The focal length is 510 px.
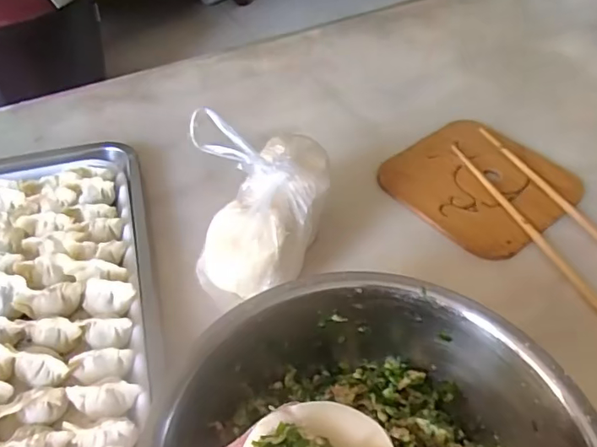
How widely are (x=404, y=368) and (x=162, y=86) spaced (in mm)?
474

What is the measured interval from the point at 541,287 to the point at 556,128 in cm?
23.4

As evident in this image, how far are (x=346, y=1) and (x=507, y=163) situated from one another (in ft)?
4.021

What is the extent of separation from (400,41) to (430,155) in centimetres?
26.6

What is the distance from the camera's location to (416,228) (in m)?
0.487

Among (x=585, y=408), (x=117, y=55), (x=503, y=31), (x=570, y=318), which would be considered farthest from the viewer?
(x=117, y=55)

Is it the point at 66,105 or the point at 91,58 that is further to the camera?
the point at 91,58

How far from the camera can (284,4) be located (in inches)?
65.23

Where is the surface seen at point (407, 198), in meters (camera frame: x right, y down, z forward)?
(0.108, -0.025, 0.513)

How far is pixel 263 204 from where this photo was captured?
37.7cm

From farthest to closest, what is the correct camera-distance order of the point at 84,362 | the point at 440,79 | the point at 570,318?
the point at 440,79, the point at 570,318, the point at 84,362

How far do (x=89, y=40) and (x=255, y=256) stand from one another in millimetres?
1010

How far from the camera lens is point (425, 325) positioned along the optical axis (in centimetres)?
32.3

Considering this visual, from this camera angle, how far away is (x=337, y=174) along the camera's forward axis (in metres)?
0.530

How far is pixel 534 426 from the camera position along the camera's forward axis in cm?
29.0

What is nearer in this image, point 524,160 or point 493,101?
point 524,160

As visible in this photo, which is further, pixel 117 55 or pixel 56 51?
pixel 117 55

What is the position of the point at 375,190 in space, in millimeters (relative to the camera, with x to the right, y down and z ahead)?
(77, -33, 518)

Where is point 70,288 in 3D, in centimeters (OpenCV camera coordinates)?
(-18.3, 5.2, 39.9)

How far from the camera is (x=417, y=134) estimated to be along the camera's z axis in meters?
0.589

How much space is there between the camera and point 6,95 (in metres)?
1.029

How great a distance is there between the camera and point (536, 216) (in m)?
0.494

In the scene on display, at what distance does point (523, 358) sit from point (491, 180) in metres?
0.281
